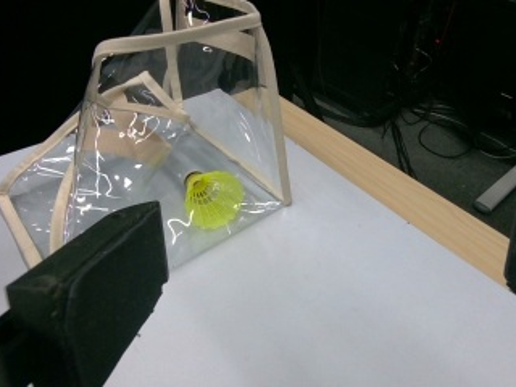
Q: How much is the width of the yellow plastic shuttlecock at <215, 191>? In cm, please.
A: About 6 cm.
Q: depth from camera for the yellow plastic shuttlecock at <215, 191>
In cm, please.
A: About 39 cm.
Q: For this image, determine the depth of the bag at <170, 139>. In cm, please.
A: About 38 cm.
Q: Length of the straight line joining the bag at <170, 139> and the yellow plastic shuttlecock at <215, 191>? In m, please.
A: About 0.07 m.
